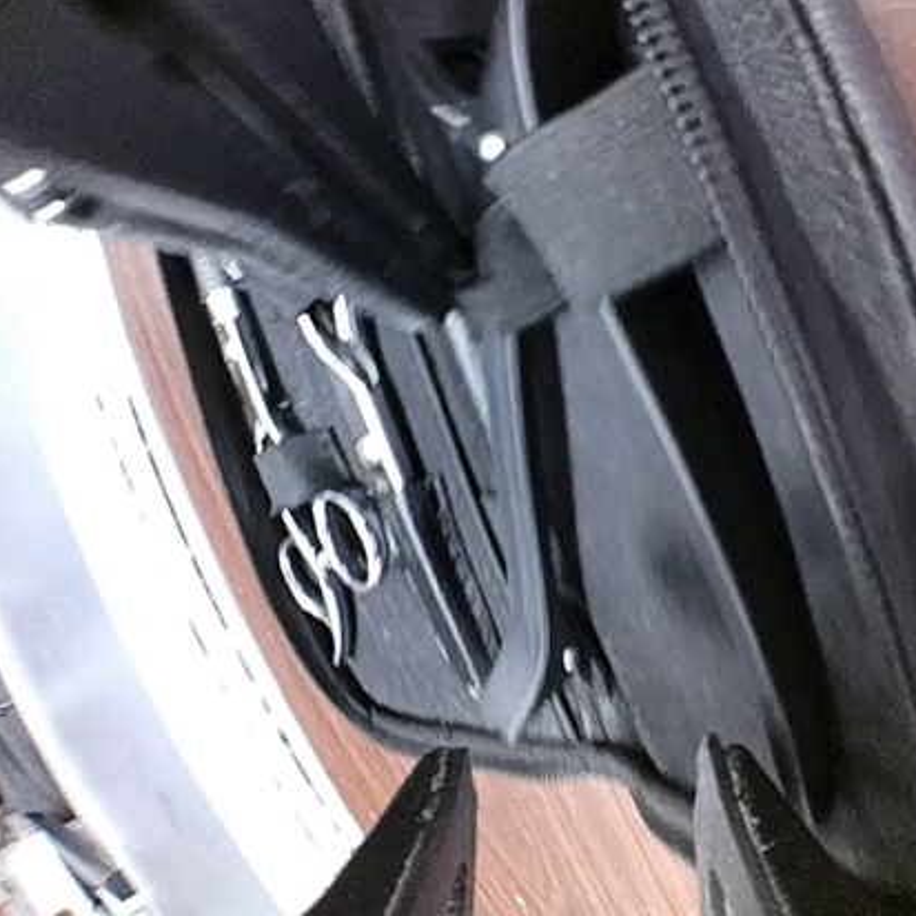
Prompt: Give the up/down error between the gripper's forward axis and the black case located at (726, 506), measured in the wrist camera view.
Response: Up by 4.1 cm

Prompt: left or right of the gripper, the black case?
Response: Right

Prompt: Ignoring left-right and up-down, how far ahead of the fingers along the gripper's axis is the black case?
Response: 0.7 cm

